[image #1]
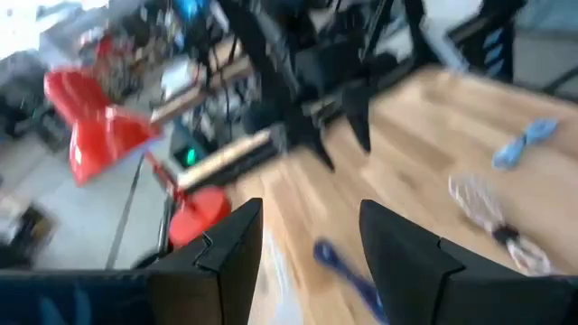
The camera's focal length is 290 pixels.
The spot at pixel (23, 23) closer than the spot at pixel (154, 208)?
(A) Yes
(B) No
(B) No
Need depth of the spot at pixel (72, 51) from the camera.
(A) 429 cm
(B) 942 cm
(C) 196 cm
(A) 429 cm
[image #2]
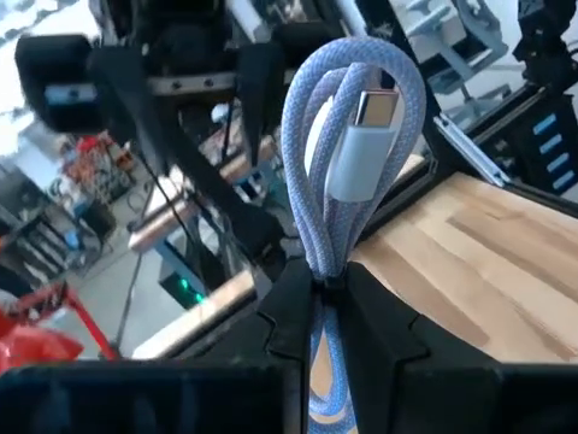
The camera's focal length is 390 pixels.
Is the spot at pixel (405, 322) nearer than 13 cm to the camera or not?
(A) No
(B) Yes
(B) Yes
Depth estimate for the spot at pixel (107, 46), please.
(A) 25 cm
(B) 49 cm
(A) 25 cm
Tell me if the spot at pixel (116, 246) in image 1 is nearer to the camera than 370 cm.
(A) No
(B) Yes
(B) Yes
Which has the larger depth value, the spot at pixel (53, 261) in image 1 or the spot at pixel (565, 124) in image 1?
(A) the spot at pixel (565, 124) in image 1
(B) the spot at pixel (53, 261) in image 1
(B) the spot at pixel (53, 261) in image 1
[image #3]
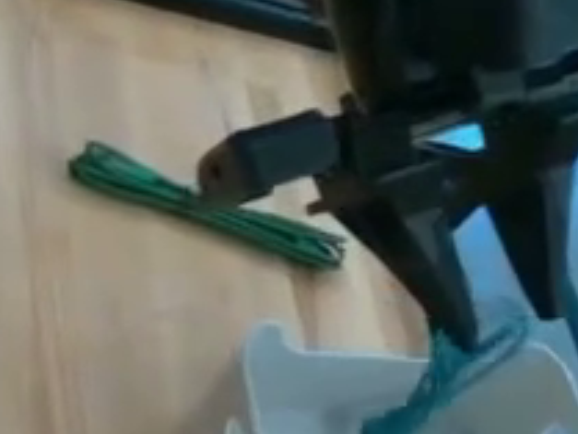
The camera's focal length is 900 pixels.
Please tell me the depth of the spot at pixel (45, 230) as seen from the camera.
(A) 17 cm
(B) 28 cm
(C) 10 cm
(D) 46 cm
(D) 46 cm
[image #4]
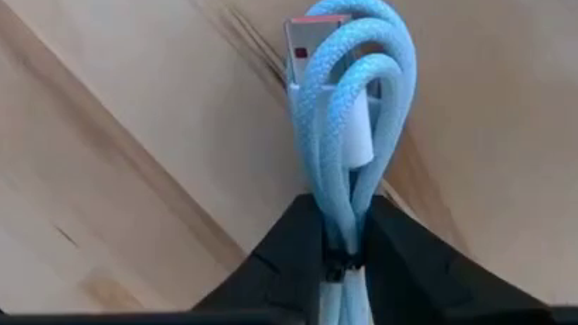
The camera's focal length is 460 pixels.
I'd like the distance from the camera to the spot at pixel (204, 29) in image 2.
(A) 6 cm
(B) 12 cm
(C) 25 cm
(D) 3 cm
(C) 25 cm
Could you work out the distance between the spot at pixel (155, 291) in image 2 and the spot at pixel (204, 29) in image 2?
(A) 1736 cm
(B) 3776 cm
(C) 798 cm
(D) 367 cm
(D) 367 cm
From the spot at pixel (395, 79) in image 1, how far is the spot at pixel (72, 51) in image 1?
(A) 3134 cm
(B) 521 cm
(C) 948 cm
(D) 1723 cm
(B) 521 cm
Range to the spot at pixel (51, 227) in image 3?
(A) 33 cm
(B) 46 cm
(B) 46 cm
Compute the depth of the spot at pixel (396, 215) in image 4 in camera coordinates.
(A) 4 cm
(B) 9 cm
(B) 9 cm
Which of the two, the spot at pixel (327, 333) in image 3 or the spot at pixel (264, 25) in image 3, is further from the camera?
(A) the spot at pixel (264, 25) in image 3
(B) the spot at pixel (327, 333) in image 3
(A) the spot at pixel (264, 25) in image 3
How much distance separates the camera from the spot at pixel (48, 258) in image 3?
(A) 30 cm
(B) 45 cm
(B) 45 cm
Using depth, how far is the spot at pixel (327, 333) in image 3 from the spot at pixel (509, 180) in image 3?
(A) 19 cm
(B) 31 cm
(A) 19 cm
